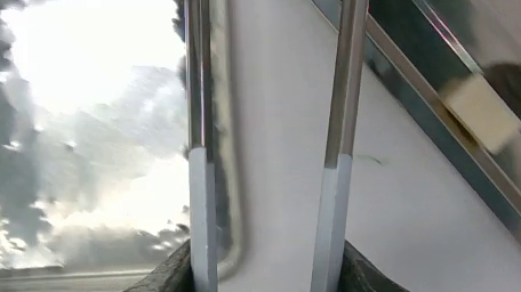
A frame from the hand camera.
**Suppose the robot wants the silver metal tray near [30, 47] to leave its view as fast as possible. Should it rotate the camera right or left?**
right

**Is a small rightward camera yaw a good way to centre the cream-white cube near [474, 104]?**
yes

